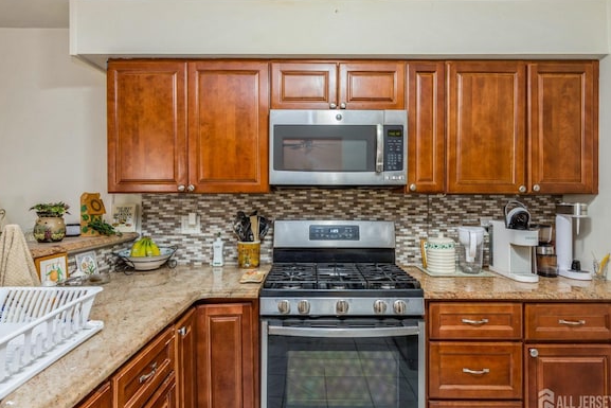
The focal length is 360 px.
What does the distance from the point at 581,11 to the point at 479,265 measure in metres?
1.51

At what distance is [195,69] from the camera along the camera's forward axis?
201cm

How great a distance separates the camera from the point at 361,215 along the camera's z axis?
2.35 m

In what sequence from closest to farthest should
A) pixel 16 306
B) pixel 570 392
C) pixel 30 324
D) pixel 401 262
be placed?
pixel 30 324 → pixel 16 306 → pixel 570 392 → pixel 401 262

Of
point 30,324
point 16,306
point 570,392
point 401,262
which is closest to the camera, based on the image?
point 30,324

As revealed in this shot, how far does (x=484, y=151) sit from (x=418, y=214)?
571mm

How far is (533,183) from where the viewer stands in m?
2.00

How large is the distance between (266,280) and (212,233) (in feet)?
2.24

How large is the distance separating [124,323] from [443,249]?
1.65 meters

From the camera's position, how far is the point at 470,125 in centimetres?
199

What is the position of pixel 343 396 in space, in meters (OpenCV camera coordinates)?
(0.18, 0.91, 1.73)

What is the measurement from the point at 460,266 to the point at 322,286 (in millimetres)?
965

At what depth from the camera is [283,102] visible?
2.02m

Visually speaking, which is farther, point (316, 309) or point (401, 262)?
point (401, 262)

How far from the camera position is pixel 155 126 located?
2.03m

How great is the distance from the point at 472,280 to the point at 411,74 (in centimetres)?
119

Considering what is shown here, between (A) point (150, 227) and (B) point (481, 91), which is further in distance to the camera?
(A) point (150, 227)

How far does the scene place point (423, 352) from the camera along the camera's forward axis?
1717 mm

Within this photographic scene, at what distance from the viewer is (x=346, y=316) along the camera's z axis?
173 cm

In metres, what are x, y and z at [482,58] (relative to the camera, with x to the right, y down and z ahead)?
(0.99, -0.81, 1.98)

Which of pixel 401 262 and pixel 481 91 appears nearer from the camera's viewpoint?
pixel 481 91

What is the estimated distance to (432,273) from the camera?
2084 millimetres

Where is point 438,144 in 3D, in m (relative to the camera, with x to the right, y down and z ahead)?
(0.75, -0.33, 2.01)
